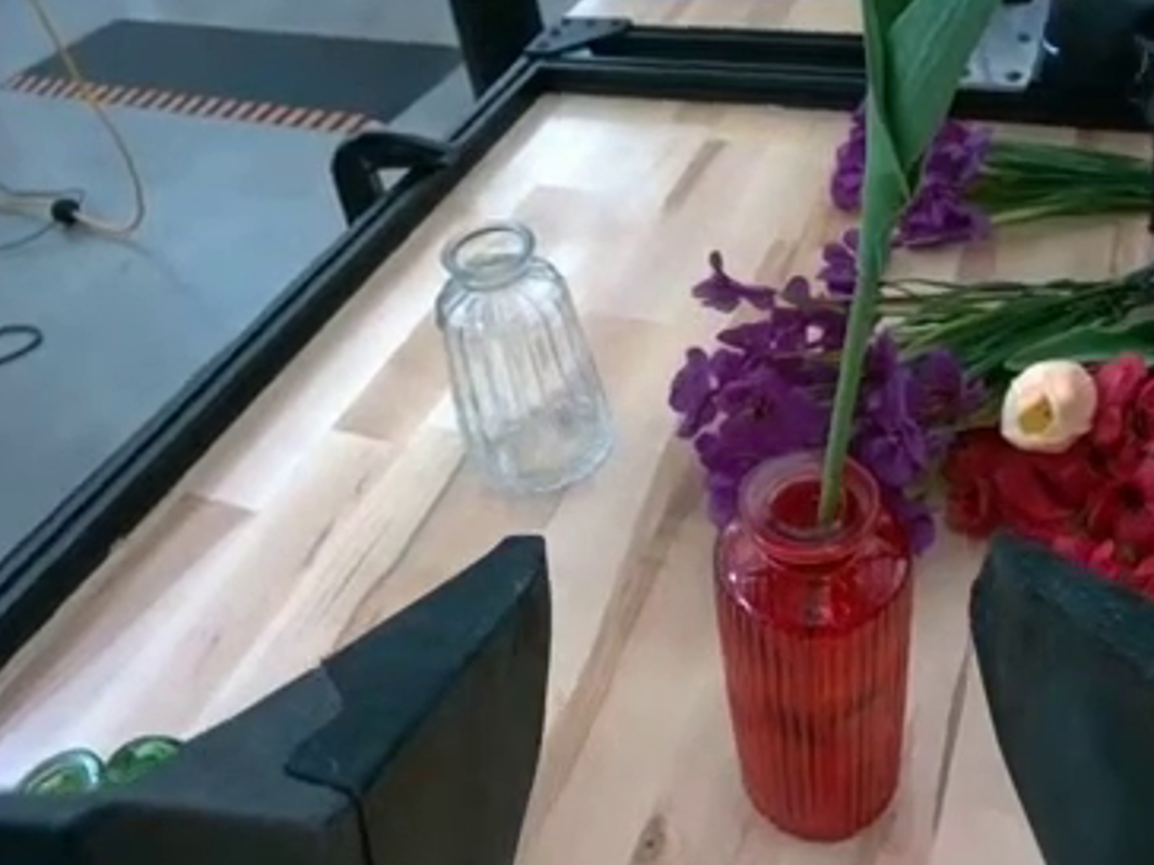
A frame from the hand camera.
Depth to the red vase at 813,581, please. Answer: 24.7 cm
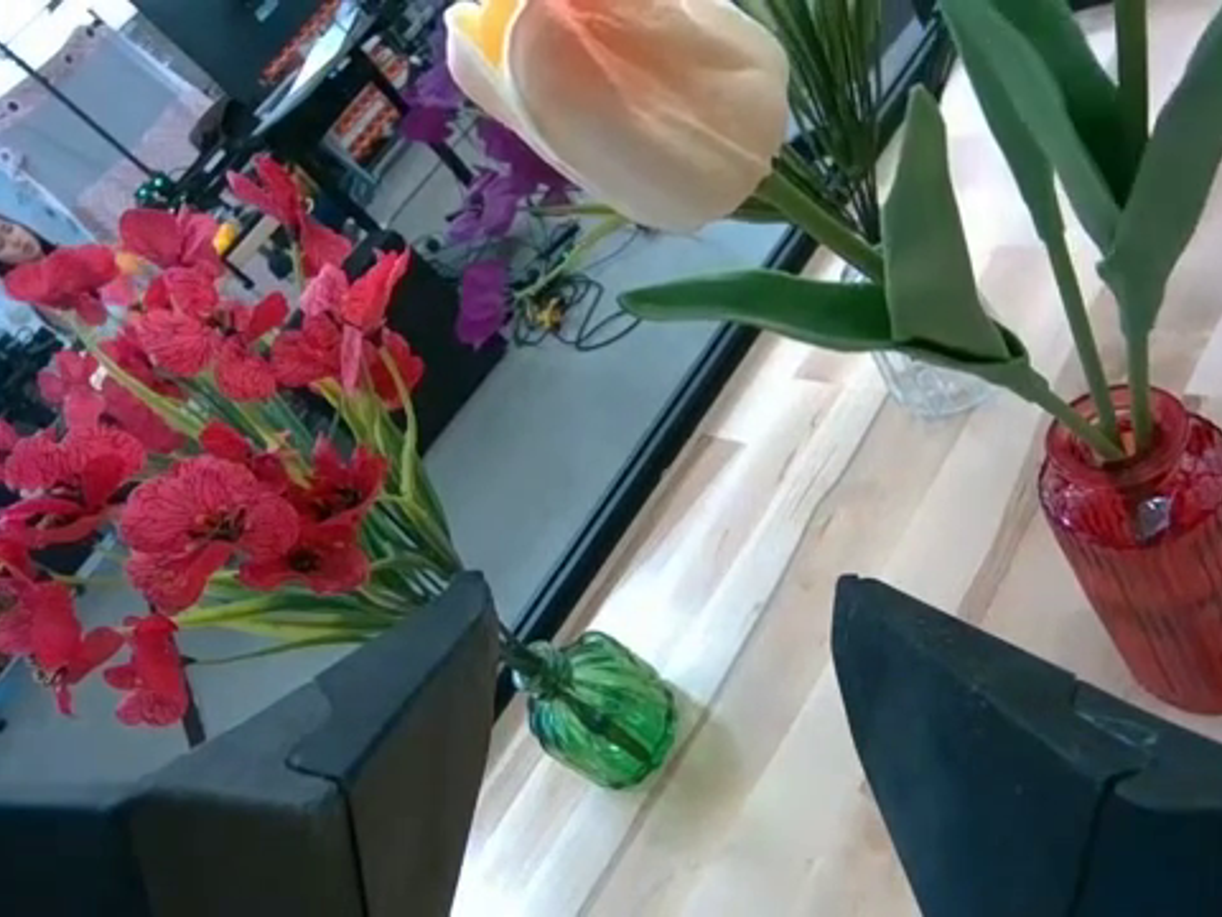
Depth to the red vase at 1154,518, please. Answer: 22.7 cm
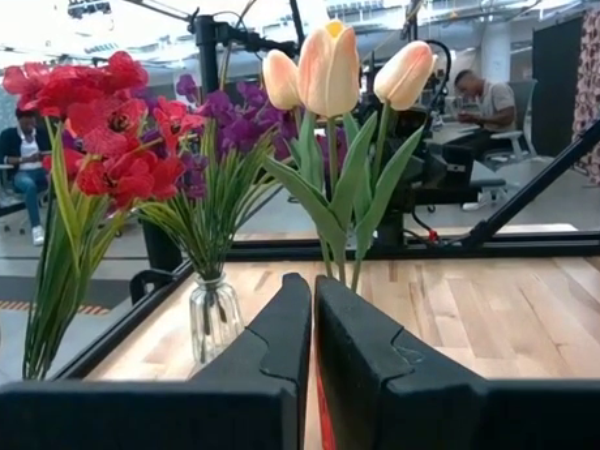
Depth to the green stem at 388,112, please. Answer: 28.7 cm
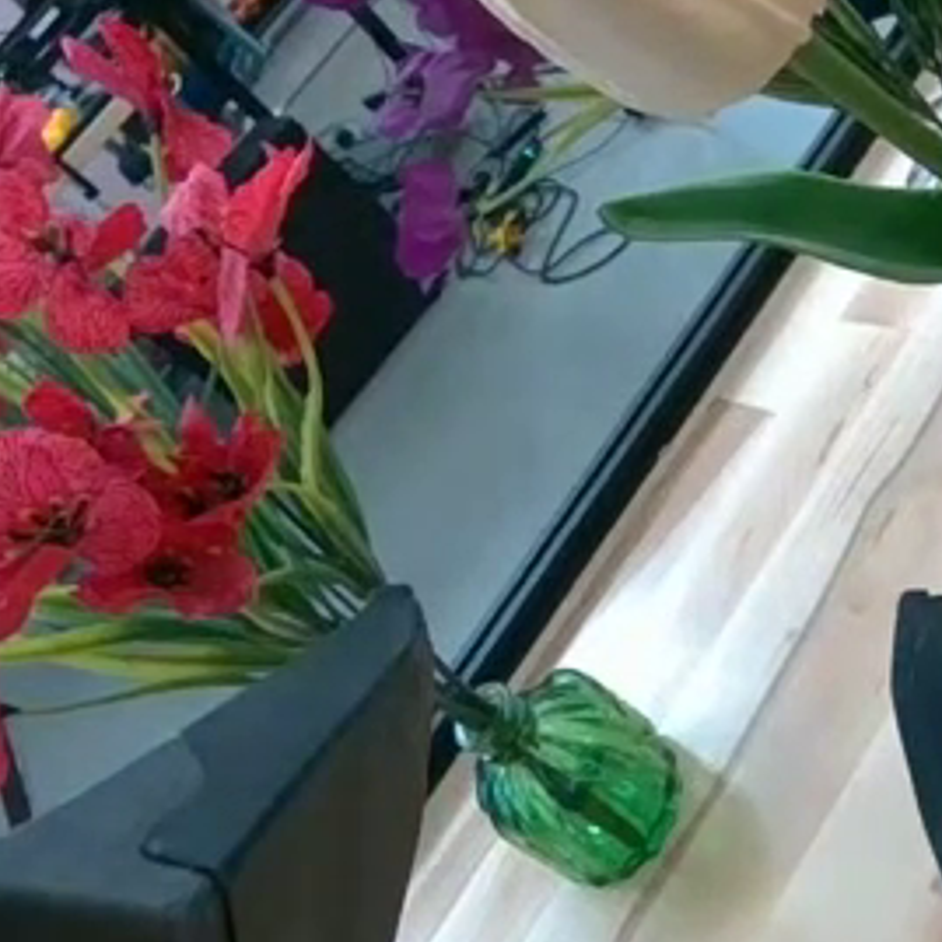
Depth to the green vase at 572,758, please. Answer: 41.0 cm
